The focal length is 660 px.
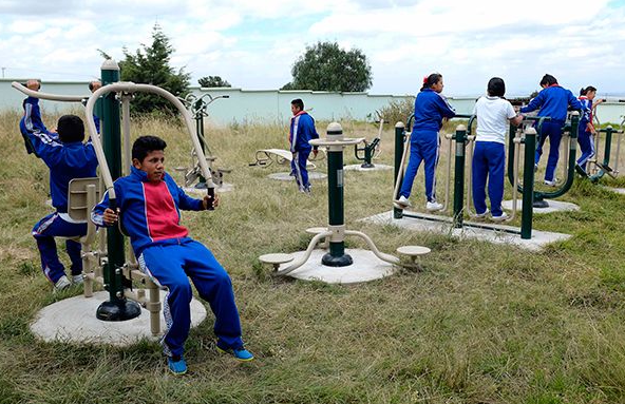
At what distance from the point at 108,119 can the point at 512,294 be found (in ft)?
9.47

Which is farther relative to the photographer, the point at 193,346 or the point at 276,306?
the point at 276,306

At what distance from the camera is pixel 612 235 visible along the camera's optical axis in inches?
248

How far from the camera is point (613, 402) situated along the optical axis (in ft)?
9.73

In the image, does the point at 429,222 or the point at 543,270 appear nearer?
the point at 543,270

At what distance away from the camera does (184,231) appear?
3.63 meters

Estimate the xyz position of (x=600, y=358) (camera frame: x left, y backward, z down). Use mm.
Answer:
(-1435, -3308, 779)

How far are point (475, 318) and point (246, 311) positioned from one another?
1.46 meters

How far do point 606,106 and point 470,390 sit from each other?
33.9 m

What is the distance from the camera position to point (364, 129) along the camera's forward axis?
70.7ft

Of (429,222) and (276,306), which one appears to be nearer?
(276,306)

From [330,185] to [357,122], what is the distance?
20334mm

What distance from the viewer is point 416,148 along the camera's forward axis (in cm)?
729

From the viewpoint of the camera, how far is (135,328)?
3927 mm

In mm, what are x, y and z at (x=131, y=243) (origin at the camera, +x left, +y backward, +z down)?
(978, -3578, 222)

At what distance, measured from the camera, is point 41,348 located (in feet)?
11.9

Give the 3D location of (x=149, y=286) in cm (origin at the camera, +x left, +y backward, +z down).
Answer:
(88, -356, 45)

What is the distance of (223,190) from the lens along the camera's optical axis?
951 cm

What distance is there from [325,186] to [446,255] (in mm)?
4477

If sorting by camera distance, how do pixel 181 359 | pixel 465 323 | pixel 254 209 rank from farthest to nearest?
pixel 254 209 > pixel 465 323 > pixel 181 359

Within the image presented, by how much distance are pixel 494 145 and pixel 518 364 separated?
3.47m

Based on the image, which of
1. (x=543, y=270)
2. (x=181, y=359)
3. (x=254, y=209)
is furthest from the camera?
(x=254, y=209)

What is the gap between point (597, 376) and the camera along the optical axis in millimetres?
3160
